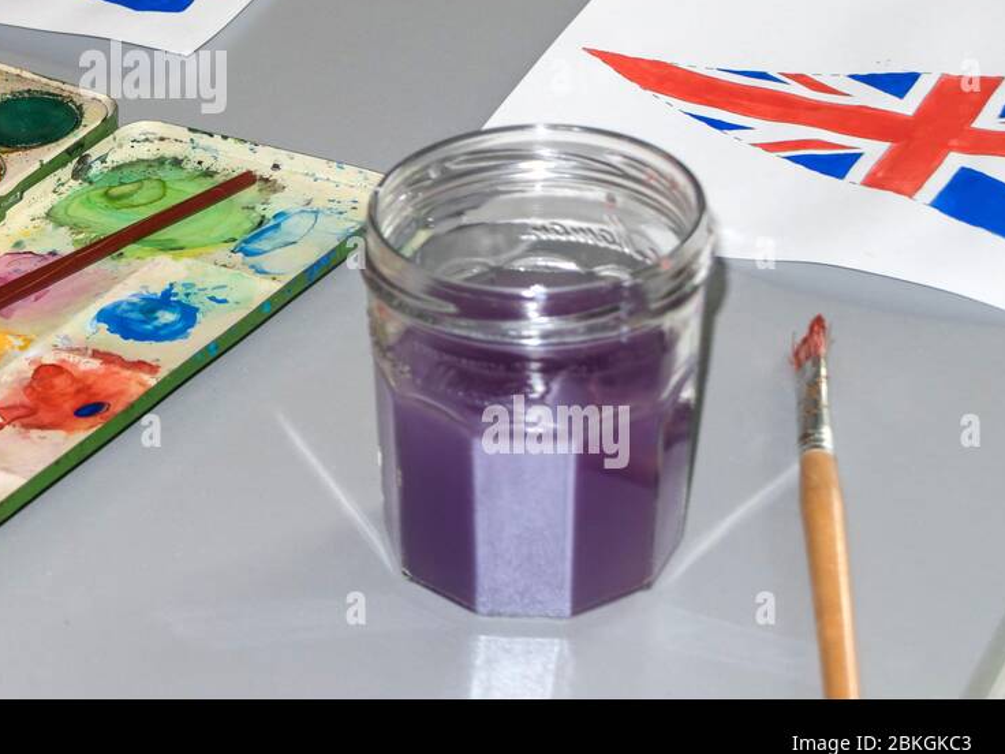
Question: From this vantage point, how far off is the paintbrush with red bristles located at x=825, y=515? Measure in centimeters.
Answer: 79.7

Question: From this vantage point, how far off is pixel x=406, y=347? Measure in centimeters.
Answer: 79.5

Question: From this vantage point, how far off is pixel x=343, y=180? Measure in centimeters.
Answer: 92.9

